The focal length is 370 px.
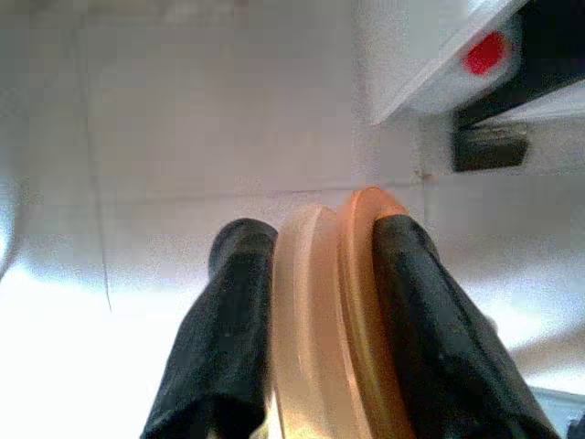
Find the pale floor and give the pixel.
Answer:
(182,109)

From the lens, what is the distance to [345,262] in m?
0.08

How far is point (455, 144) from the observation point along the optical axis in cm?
64.7

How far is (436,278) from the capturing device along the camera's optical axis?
0.223 feet

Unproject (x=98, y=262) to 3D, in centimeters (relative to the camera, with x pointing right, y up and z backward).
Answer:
(-37.7, -8.3, -70.4)

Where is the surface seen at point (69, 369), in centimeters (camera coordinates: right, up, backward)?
(-44.8, -29.9, -73.0)

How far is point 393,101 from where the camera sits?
1.755 ft

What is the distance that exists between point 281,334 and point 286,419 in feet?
0.05

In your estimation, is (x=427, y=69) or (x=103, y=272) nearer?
(x=427, y=69)

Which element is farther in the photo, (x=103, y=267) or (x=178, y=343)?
(x=103, y=267)

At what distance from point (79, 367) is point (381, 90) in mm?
762

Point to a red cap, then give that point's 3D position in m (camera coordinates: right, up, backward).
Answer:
(484, 54), at (0.214, 0.186, -0.419)

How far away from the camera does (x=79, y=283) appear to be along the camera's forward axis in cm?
70.9

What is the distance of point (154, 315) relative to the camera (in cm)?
71.3

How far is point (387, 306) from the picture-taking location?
0.232 ft

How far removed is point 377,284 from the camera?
0.08m

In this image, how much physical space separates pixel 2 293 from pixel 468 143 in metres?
0.91

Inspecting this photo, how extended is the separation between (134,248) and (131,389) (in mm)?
287

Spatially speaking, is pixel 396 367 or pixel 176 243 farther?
pixel 176 243
